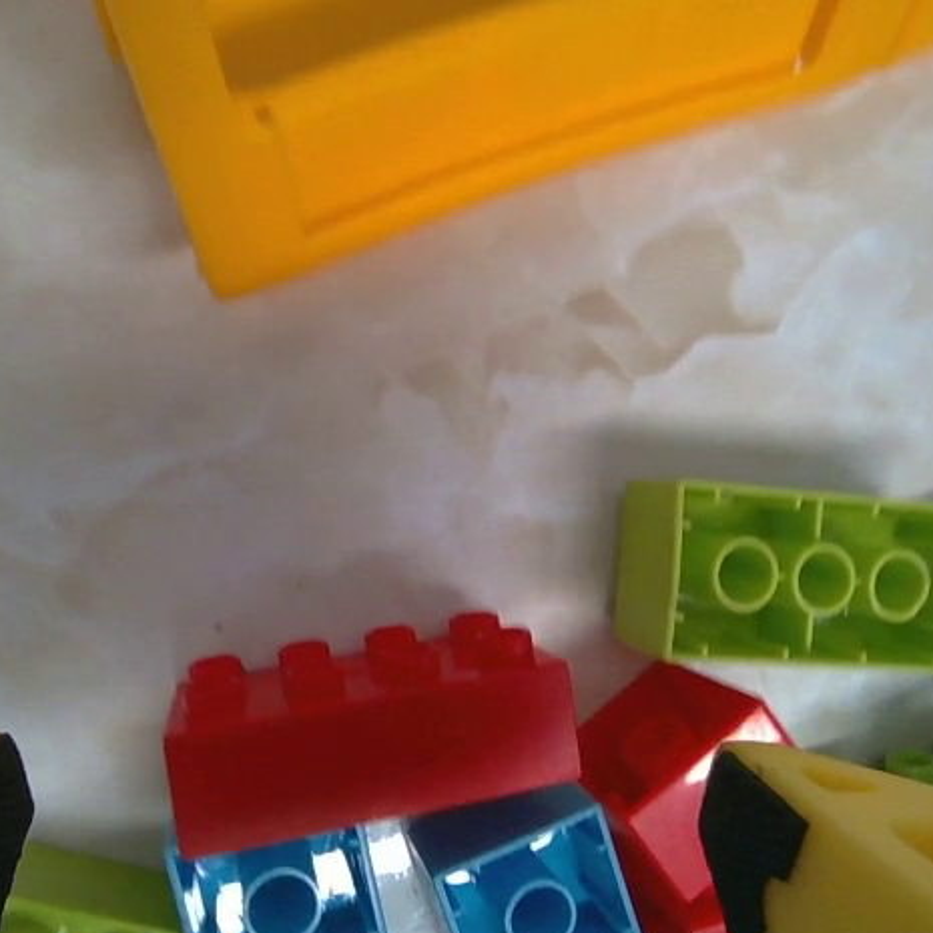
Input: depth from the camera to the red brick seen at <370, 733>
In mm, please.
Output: roughly 122mm
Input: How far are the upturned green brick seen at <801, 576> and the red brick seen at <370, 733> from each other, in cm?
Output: roughly 9.1cm
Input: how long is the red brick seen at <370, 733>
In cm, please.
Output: roughly 6.4cm
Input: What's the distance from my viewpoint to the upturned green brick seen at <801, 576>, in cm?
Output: roughly 15.1cm
